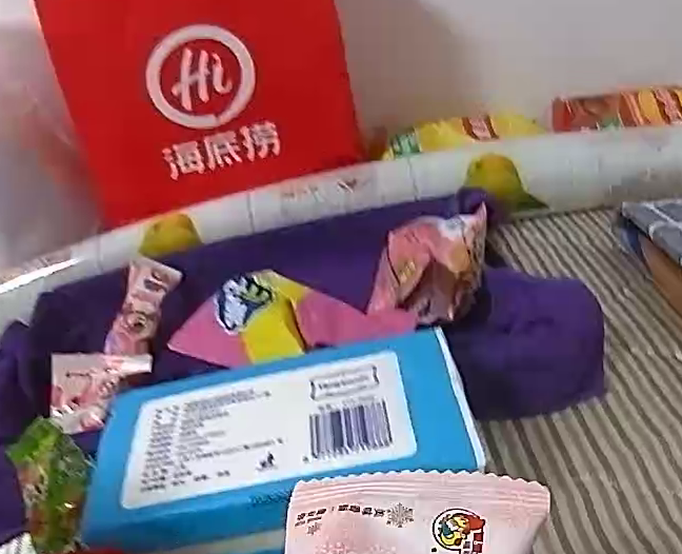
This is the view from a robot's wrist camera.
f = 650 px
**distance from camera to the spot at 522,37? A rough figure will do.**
The camera is separated from the spot at 522,37 by 23 inches.

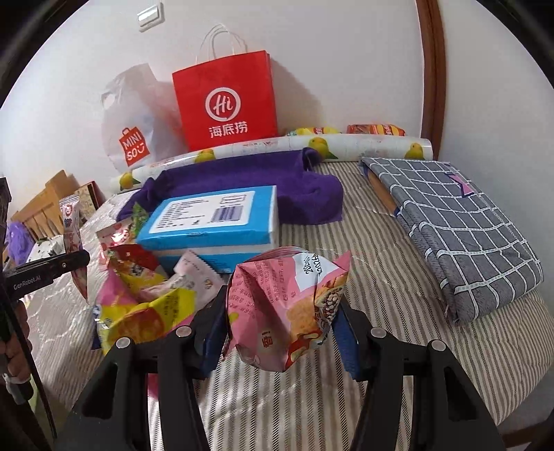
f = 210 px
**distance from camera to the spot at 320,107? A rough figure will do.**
The camera is separated from the spot at 320,107 by 20 inches.

